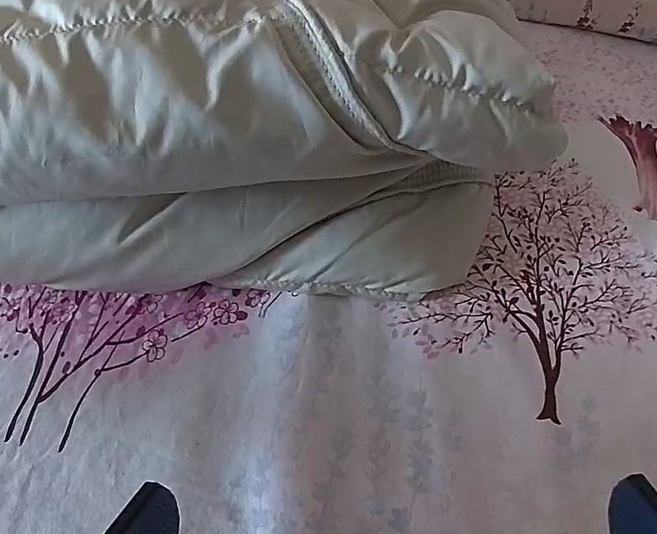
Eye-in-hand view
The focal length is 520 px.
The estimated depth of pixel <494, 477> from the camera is 146 millimeters.
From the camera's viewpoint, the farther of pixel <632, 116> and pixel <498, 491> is pixel <632, 116>.
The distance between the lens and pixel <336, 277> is 185 millimeters.
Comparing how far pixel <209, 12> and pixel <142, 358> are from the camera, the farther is pixel <142, 358>.
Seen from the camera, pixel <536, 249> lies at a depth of 211 millimeters.
